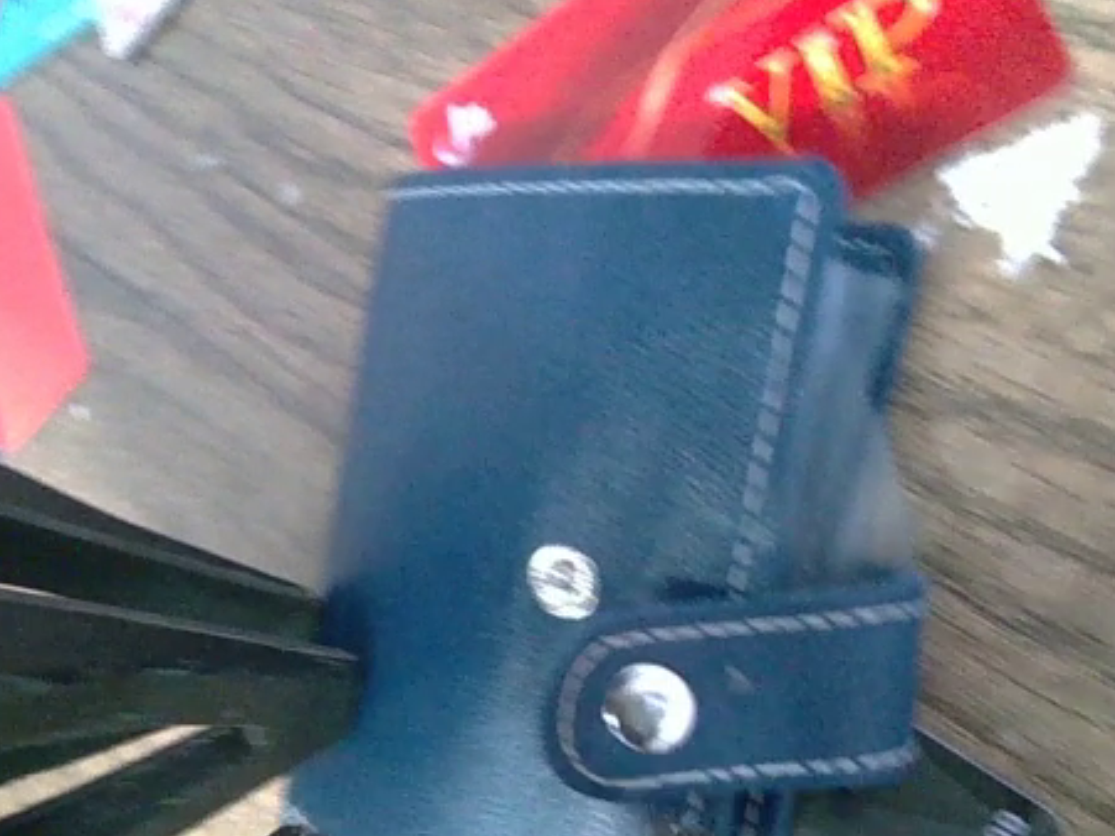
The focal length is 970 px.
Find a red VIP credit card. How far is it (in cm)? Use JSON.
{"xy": [864, 55], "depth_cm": 12.5}
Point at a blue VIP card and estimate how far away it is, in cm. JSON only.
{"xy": [45, 6], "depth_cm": 23.1}
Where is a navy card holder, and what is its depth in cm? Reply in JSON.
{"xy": [629, 584], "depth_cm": 11.7}
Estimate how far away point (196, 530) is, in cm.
19.2
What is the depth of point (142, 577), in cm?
13.3
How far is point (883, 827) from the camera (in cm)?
11.8
